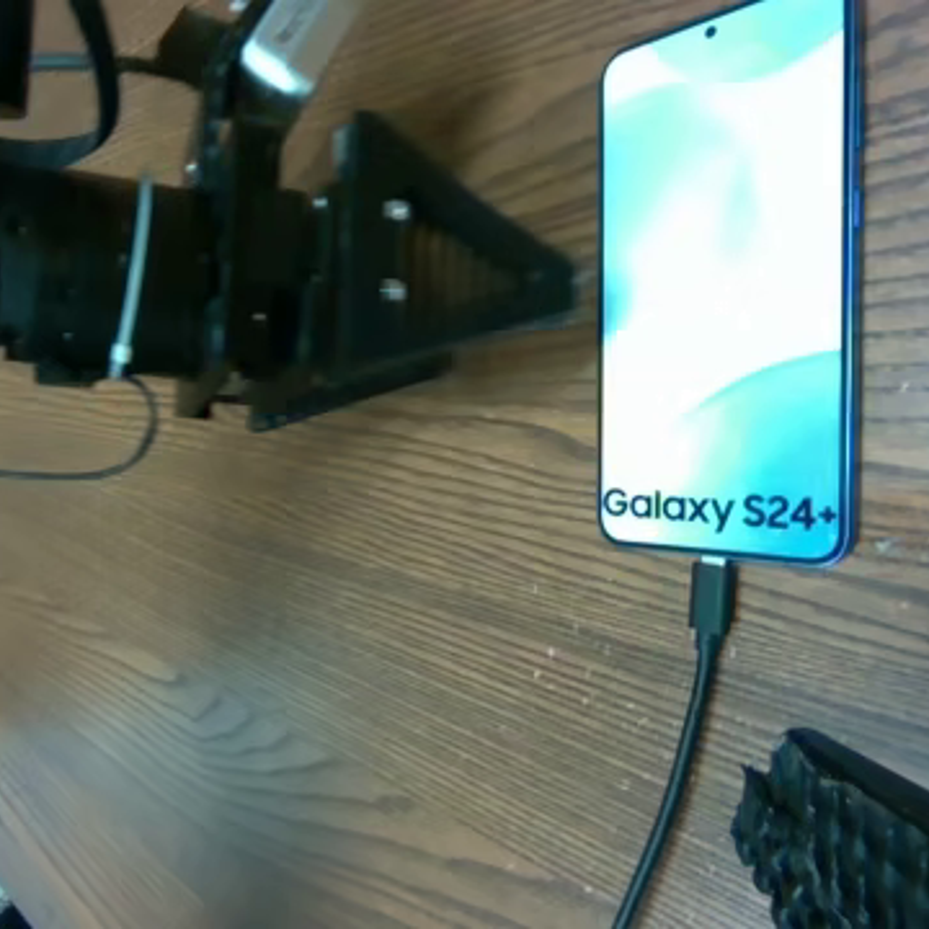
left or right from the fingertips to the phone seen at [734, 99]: Right
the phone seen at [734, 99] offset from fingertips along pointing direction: 7.4 inches
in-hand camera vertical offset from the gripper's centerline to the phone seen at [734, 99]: 2.6 inches up
